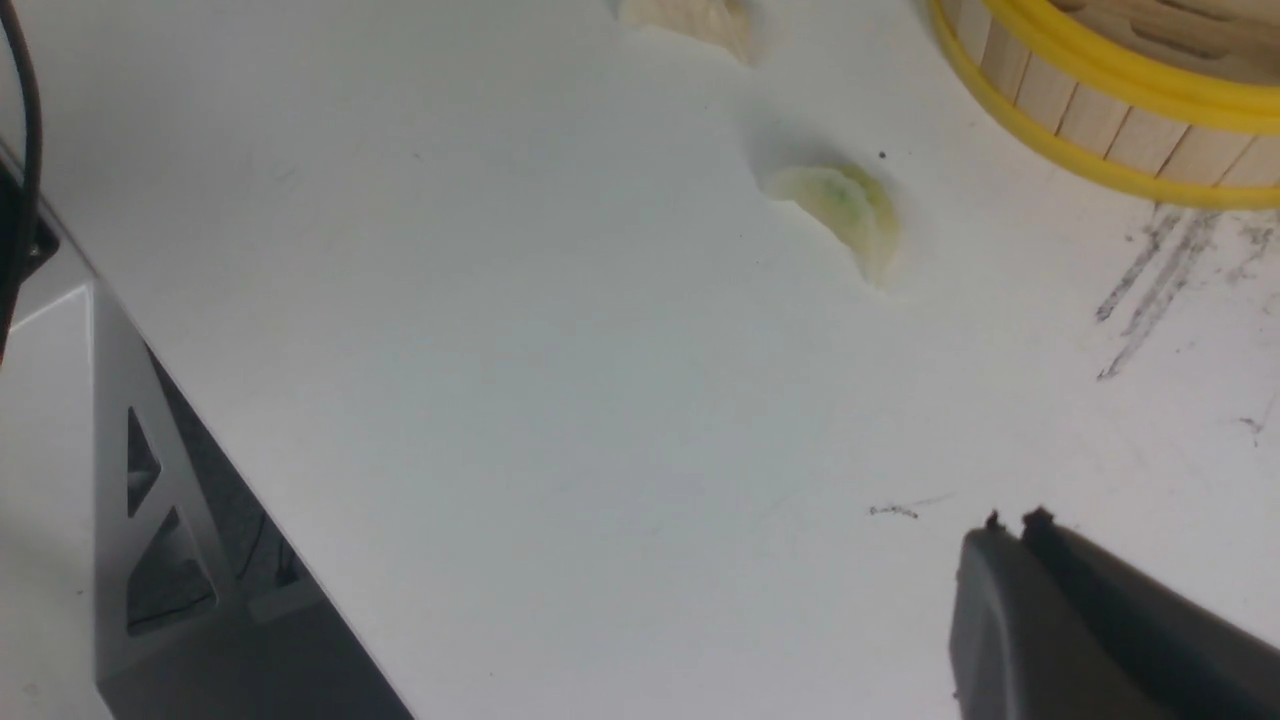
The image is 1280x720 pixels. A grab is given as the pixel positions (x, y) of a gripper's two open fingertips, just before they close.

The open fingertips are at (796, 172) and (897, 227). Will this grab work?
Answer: No

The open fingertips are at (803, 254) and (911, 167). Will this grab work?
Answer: Yes

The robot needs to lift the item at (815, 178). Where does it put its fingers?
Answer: [[804, 237], [885, 160]]

